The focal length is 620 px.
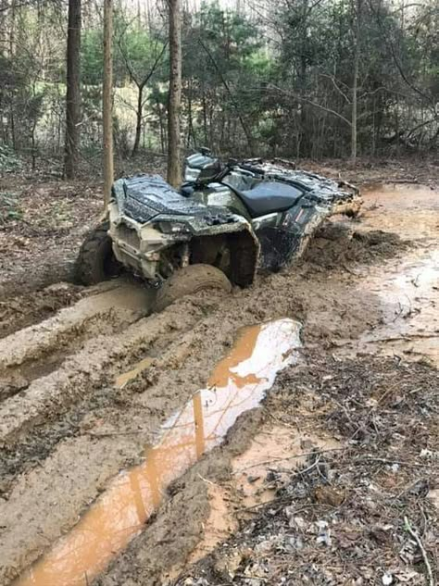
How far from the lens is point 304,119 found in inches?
811

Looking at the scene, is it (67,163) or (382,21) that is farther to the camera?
(382,21)

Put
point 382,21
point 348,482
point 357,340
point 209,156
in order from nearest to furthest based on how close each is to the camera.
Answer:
1. point 348,482
2. point 357,340
3. point 209,156
4. point 382,21

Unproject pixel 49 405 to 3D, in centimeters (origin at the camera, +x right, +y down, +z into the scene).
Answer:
(-132, 87, 484)

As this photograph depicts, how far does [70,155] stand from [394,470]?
1390 cm

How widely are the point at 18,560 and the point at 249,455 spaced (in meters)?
1.68

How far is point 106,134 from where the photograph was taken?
11312mm

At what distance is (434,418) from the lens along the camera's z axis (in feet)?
14.9

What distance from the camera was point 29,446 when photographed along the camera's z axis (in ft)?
14.3

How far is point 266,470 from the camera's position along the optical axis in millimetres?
4168

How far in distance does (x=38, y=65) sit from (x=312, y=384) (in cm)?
1338

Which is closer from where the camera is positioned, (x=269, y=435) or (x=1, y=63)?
(x=269, y=435)

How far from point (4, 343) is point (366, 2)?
16.8 m

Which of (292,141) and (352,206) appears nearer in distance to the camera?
(352,206)

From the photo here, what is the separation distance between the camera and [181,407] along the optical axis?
16.8ft

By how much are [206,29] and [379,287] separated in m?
14.8

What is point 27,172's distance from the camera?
664 inches

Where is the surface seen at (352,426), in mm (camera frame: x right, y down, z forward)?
(965, 968, 4523)

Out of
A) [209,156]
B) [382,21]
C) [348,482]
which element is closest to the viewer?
[348,482]

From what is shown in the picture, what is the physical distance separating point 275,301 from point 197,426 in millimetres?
2699

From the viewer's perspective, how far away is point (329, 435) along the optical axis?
14.8 ft

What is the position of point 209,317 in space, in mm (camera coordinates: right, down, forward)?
(-105, 270, 6738)

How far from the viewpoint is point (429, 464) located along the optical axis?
397cm
